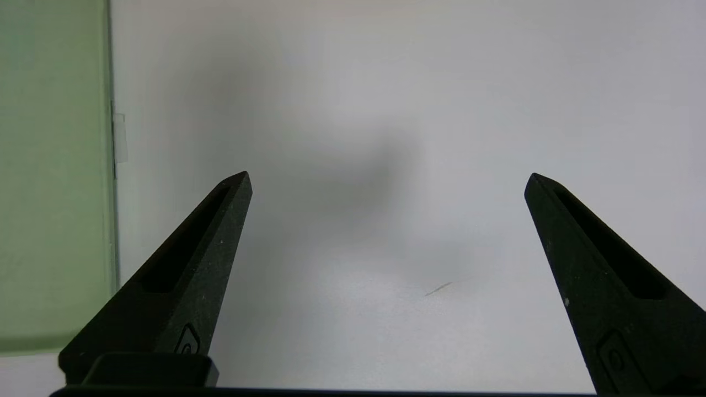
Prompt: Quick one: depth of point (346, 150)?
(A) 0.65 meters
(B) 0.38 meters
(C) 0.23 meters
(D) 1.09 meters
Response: (C) 0.23 meters

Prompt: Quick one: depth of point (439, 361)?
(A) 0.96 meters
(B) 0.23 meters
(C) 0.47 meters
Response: (B) 0.23 meters

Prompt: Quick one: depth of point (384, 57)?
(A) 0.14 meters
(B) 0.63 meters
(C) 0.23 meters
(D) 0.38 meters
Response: (C) 0.23 meters

